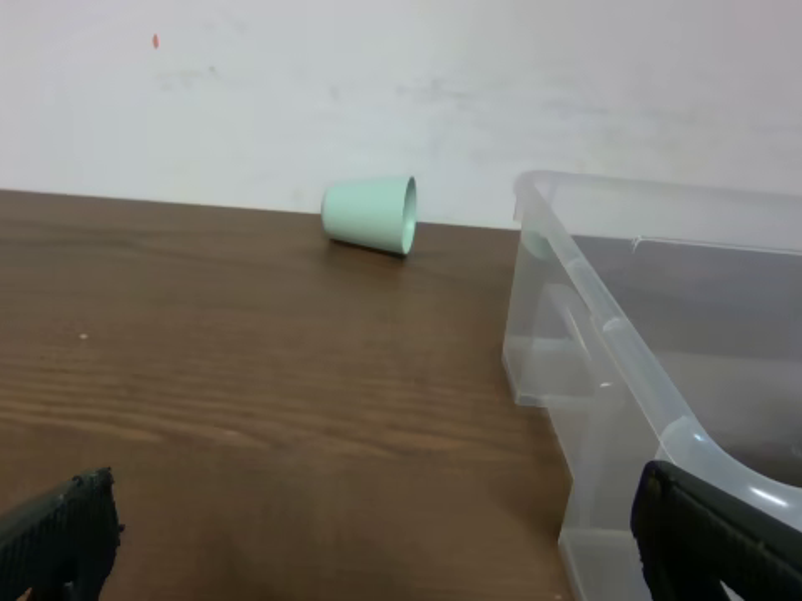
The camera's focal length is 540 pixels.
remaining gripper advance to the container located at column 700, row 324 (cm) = 28.9
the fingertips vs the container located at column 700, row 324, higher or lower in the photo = lower
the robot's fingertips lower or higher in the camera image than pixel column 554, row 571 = higher
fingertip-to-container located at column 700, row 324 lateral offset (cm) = 25.4 right
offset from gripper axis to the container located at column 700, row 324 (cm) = 25.4 right; 12.3 down
